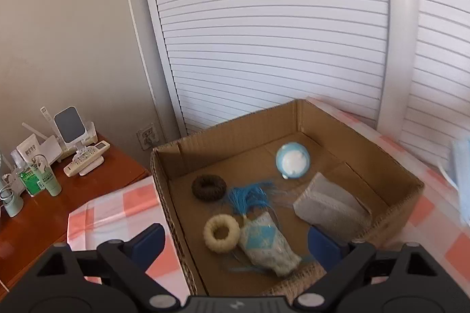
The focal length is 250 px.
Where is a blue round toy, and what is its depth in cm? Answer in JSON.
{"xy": [293, 159], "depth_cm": 31.6}
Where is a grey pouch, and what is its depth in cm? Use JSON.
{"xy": [325, 205], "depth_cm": 27.7}
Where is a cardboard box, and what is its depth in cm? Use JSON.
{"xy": [238, 150], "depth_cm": 40.1}
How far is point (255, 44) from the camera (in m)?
0.568
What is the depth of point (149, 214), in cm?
34.6
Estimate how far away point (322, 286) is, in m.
0.064
